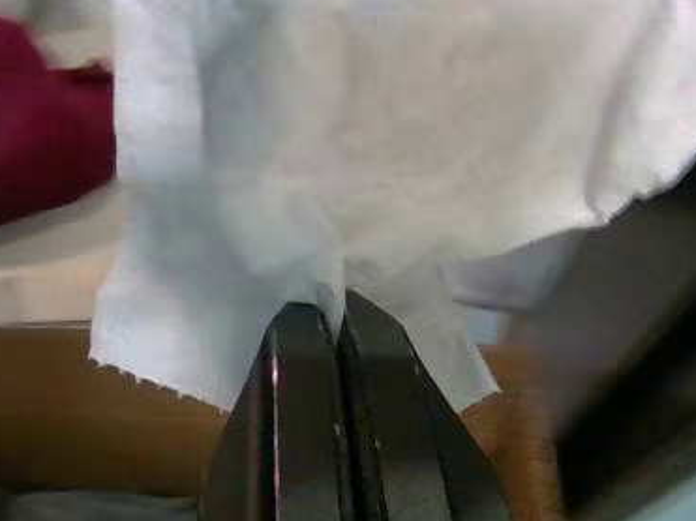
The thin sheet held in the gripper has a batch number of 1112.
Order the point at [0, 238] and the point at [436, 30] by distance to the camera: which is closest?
the point at [436, 30]
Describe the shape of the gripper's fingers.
They are long and taper to narrow tips that meet.
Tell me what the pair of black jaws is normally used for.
They are used for gripping and holding things.
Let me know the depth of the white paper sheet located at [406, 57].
approximately 12.1 centimeters
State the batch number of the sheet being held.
The batch number of the sheet is 1112.
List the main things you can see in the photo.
White tissue-like sheet, black gripper jaws, dark red item, brown box-like object
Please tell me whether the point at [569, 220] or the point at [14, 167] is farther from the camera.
the point at [14, 167]
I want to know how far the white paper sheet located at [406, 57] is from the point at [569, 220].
approximately 3.9 centimeters
